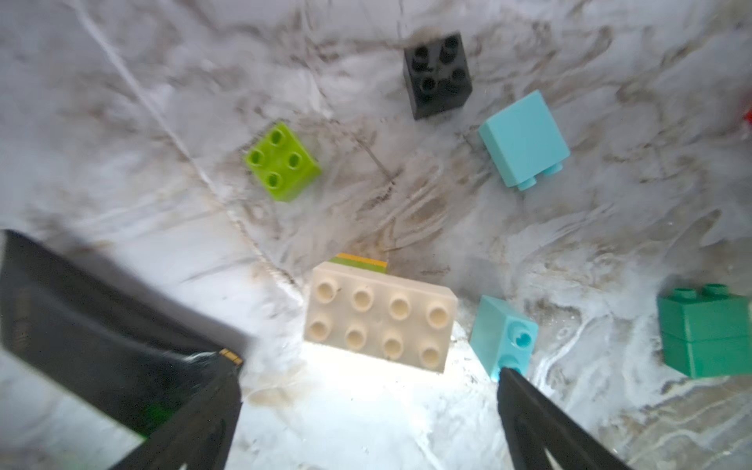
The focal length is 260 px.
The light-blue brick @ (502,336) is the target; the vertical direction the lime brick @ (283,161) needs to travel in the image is down.
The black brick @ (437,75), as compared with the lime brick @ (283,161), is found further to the right in the image.
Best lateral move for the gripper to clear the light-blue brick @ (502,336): left.
